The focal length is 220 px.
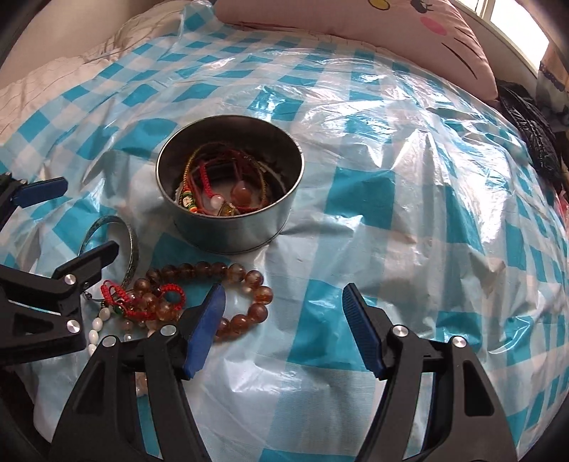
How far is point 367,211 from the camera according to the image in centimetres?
16.6

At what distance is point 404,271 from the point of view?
14.2cm

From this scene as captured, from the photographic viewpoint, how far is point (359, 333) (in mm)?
82

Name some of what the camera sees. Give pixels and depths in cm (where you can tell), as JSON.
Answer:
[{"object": "amber bead bracelet", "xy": [229, 277]}, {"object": "blue-and-white checked plastic sheet", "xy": [391, 178], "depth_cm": 17.1}]

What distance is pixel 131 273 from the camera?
12.5 centimetres

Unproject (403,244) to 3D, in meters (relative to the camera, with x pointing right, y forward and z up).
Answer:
(0.093, 0.150, -0.010)

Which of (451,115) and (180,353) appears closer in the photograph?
(180,353)

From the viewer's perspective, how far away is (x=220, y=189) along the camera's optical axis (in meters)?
0.163

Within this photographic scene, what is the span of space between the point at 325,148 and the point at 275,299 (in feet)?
0.485

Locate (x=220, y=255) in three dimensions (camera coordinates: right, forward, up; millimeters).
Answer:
(-43, 146, -16)

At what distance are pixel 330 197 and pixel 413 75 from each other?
0.580m

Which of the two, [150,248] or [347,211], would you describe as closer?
[150,248]

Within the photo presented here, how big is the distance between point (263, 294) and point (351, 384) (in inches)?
3.02

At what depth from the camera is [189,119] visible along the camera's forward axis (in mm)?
195

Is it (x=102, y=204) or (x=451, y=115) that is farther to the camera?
(x=451, y=115)

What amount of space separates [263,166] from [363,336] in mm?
140

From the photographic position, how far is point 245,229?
127mm

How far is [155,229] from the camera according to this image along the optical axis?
14.5 centimetres
